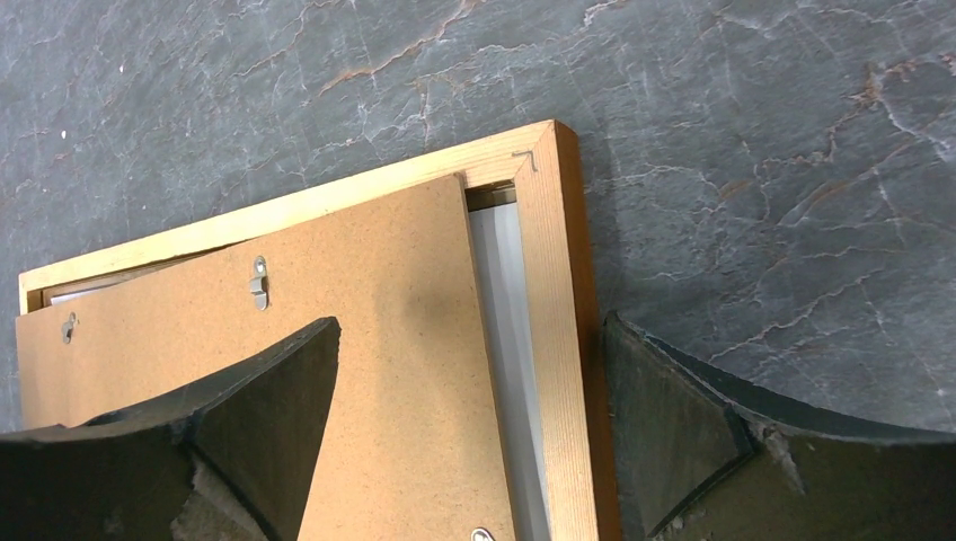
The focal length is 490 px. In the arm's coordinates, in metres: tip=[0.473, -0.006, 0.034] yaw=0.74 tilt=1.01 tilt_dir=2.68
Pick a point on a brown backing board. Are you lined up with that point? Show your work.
Brown backing board: at (370, 265)
Going straight down, the gripper lands at: (499, 322)
Offset right in the image ≈ -0.048 m
Offset up in the image ≈ 0.020 m
Image right, in the arm's axes = (cos(yaw), sin(yaw)) = (cos(0.74), sin(0.74)) = (0.738, 0.674)
Image up, in the arm's axes = (-sin(yaw), cos(yaw)) = (-0.674, 0.738)
Move = offset right × image right + offset up × image up = -0.048 × (0.738, 0.674) + 0.020 × (-0.674, 0.738) = (-0.049, -0.018) m
Goal = tip + move = (0.473, -0.006) + (-0.049, -0.018) = (0.424, -0.024) m
Length of the move = √((-0.049)² + (-0.018)²) = 0.052 m
Lined up (within 0.02 m)? 0.052 ≥ 0.02, so no
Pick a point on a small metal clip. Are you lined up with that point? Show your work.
Small metal clip: at (260, 282)
Going straight down, the gripper lands at: (499, 322)
Offset right in the image ≈ -0.112 m
Offset up in the image ≈ 0.014 m
Image right, in the arm's axes = (cos(yaw), sin(yaw)) = (cos(0.74), sin(0.74)) = (0.738, 0.674)
Image up, in the arm's axes = (-sin(yaw), cos(yaw)) = (-0.674, 0.738)
Move = offset right × image right + offset up × image up = -0.112 × (0.738, 0.674) + 0.014 × (-0.674, 0.738) = (-0.092, -0.065) m
Goal = tip + move = (0.473, -0.006) + (-0.092, -0.065) = (0.381, -0.071) m
Length of the move = √((-0.092)² + (-0.065)²) = 0.113 m
Lined up (within 0.02 m)? 0.113 ≥ 0.02, so no
